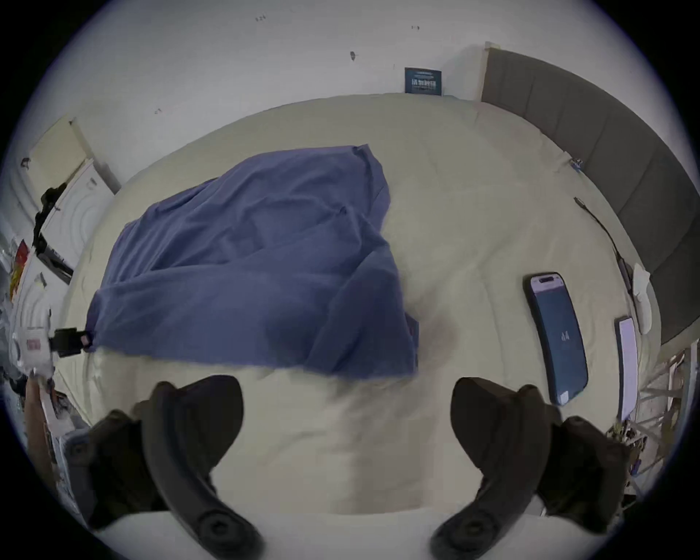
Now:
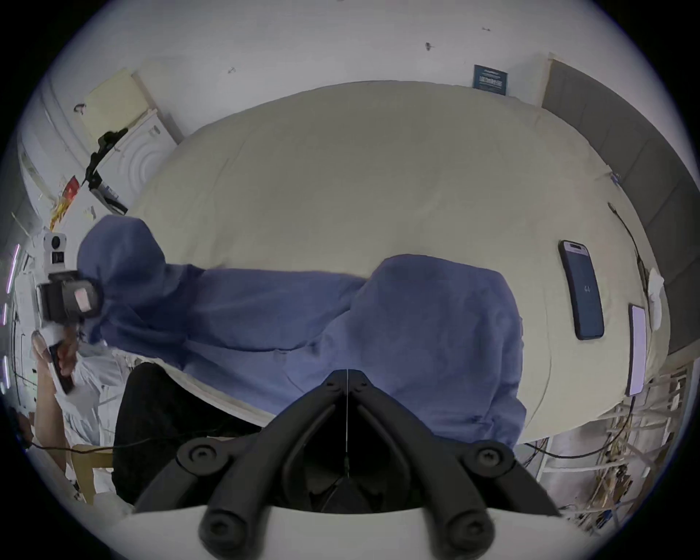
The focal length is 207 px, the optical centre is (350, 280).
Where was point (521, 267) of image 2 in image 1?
[469, 342]
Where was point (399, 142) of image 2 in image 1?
hidden
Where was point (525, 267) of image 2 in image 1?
[476, 340]
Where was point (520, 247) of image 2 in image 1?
[468, 311]
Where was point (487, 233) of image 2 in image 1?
[417, 303]
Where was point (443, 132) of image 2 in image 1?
hidden
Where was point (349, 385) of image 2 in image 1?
on the gripper
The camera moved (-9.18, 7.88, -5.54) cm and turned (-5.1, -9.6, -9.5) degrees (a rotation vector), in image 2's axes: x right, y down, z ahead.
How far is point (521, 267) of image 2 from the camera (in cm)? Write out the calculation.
Match in image 1: (469, 342)
Lens distortion: too large to triangulate
Depth by eye ≈ 20.4 cm
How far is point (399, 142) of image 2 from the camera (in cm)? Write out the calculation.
Match in image 1: hidden, so can't triangulate
Depth by eye ≈ 33.3 cm
